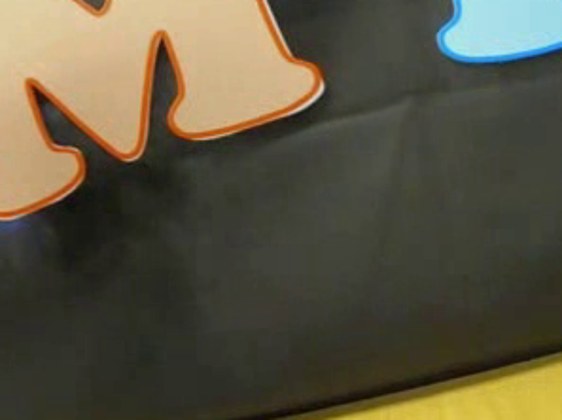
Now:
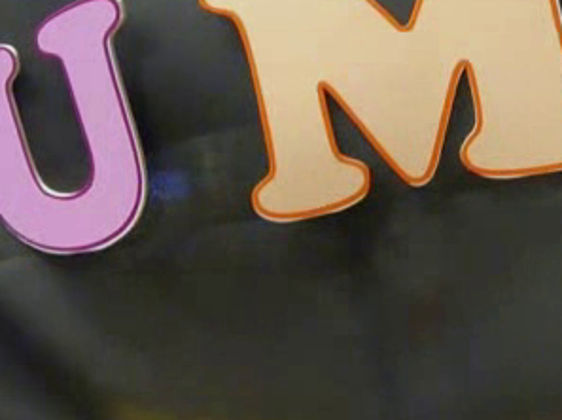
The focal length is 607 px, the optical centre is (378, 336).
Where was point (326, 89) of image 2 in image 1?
[33, 84]
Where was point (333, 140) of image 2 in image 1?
[46, 132]
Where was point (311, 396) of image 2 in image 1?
[81, 394]
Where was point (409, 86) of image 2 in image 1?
[109, 66]
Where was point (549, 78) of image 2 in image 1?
[248, 33]
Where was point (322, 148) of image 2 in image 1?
[36, 141]
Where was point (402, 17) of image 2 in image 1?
[97, 3]
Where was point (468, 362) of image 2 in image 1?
[218, 334]
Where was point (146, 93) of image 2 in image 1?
out of view
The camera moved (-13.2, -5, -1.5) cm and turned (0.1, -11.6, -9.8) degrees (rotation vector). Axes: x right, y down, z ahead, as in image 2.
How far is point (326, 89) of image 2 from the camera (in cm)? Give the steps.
Same point in image 1: (33, 84)
Lens distortion: too large to triangulate
Estimated depth ≈ 55.2 cm
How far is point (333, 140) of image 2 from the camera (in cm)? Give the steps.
Same point in image 1: (46, 132)
Lens distortion: too large to triangulate
Estimated depth ≈ 57.1 cm
